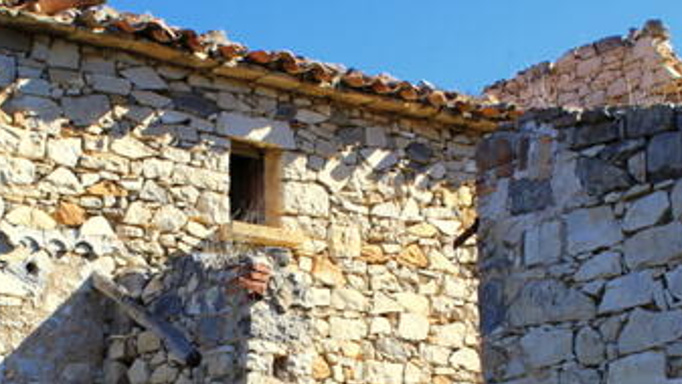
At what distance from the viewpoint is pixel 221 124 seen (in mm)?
9545

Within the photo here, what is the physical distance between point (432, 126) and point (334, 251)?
5.24 ft

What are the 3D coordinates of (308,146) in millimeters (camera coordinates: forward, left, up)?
(9973, 254, 349)

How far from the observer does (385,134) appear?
1044 centimetres

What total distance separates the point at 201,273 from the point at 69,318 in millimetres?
1146

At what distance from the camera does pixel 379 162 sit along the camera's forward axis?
10356 mm

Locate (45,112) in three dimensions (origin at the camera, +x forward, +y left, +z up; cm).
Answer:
(878, 204, 56)

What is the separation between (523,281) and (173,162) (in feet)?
13.8

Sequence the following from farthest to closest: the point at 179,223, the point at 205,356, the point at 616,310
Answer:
the point at 179,223 → the point at 205,356 → the point at 616,310

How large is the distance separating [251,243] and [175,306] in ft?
4.60

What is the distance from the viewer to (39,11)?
8.73m

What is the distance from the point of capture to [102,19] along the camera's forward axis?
29.4 ft

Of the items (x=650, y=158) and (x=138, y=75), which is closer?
(x=650, y=158)

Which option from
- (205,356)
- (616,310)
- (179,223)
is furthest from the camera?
(179,223)

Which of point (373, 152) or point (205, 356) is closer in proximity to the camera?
point (205, 356)

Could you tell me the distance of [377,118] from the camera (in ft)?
34.2

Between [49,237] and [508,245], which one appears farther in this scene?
[49,237]

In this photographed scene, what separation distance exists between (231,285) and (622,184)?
3.04 meters

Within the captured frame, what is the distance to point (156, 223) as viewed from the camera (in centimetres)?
906

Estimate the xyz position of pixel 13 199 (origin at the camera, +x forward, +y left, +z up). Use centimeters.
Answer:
(847, 220, -4)

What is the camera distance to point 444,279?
10.3 m

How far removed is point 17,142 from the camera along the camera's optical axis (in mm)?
8599

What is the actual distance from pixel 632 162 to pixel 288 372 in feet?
10.2
